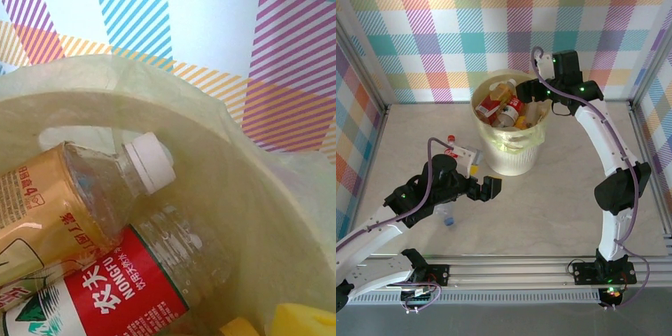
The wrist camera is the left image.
How far is the red-label bottle at (112, 306) beyond where the jaws currently end, along the gripper axis, in cm?
Answer: 6.9 centimetres
how far the orange-label bottle at (31, 218) from gripper fingers
In cm, please.
Answer: 8.7 centimetres
How far does the red-label bottle at (112, 306) sit to either side of the jaws, in cm?
Answer: left 0.8 centimetres
